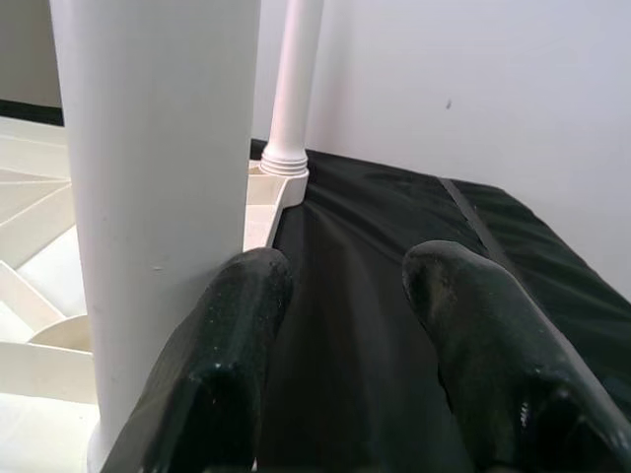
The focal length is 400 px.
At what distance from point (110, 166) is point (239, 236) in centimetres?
3.2

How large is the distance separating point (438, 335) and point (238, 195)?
0.172 ft

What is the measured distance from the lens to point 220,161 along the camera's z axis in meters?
0.083

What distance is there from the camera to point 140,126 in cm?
7.1

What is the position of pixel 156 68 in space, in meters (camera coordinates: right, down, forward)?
(-0.028, -0.028, 0.069)

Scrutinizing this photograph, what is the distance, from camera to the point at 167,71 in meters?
0.070

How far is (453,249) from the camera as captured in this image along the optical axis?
0.289 feet

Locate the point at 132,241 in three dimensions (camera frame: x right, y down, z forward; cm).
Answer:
(-3.6, 0.2, 7.9)

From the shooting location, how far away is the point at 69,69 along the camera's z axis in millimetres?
70

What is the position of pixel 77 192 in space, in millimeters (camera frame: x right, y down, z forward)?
(-48, -8, 80)

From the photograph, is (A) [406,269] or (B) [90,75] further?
(A) [406,269]

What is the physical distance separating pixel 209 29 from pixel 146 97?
17 mm

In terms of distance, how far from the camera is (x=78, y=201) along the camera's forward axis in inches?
3.16

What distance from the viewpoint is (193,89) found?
0.074 meters

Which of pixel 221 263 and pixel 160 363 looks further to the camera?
pixel 221 263

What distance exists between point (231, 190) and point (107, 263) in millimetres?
29

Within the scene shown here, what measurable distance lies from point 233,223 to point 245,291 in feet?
0.079

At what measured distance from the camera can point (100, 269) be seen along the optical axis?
0.273ft

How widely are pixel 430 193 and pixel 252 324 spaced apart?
18.82 inches

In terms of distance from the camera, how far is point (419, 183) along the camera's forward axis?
525 mm
